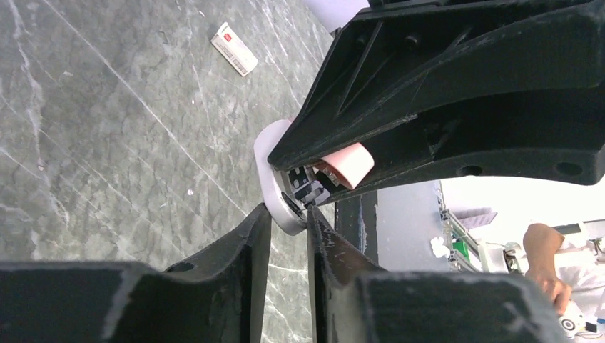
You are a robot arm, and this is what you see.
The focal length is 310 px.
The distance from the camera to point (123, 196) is 239 millimetres.
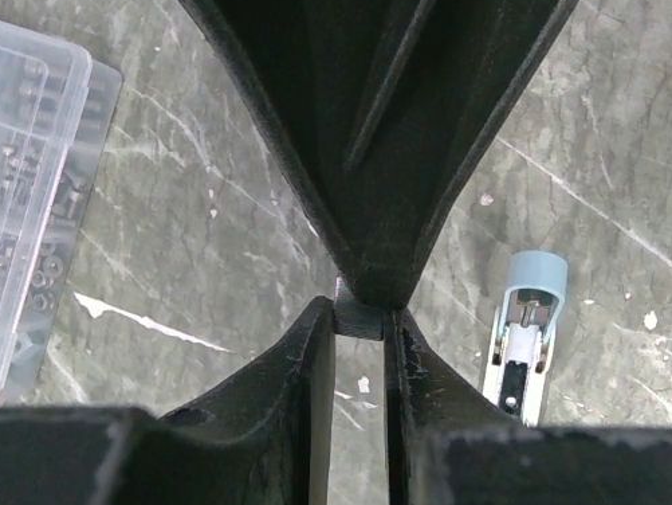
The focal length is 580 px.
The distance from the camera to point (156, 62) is 329 millimetres.
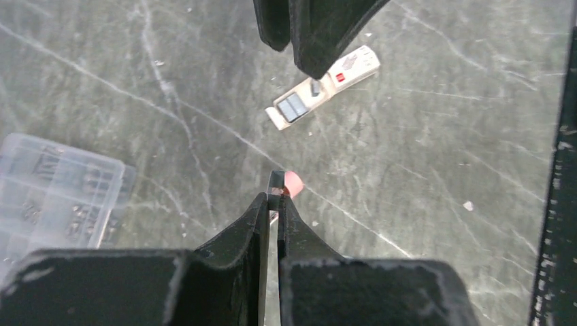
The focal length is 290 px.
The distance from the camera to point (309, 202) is 319 millimetres.
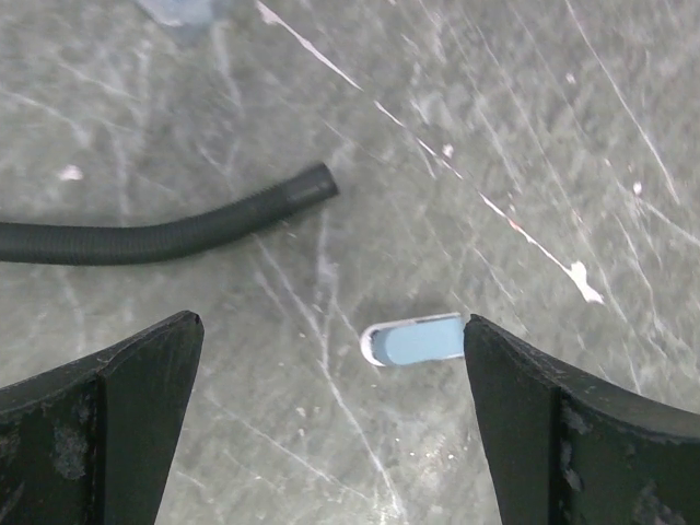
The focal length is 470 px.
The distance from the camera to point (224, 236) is 298 millimetres.
